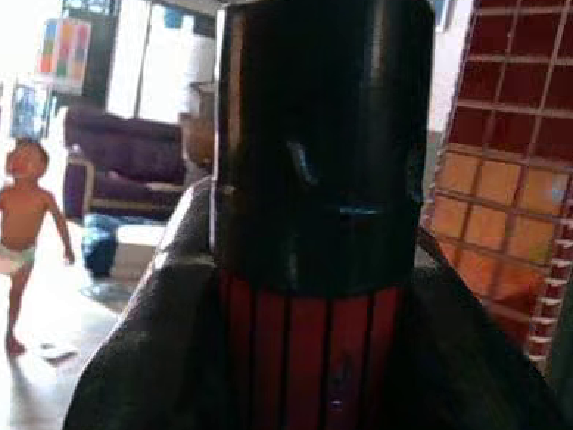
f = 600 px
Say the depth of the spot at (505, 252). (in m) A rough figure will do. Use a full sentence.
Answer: In this image, the depth of the spot at (505, 252) is roughly 0.63 meters.
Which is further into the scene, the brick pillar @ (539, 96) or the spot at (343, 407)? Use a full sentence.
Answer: Out of the brick pillar @ (539, 96) and the spot at (343, 407), the one further from the camera is the brick pillar @ (539, 96).
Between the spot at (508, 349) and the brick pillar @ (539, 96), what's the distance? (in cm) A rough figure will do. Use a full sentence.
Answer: Taking depth into account, the spot at (508, 349) and the brick pillar @ (539, 96) are 60 centimeters apart.
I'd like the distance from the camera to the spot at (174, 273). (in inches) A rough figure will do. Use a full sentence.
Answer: From the lens, the spot at (174, 273) is about 3 inches away.
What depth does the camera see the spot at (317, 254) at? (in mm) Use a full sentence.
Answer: The spot at (317, 254) appears at a camera distance of 61 millimeters.
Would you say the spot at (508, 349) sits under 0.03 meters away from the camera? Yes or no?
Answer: no
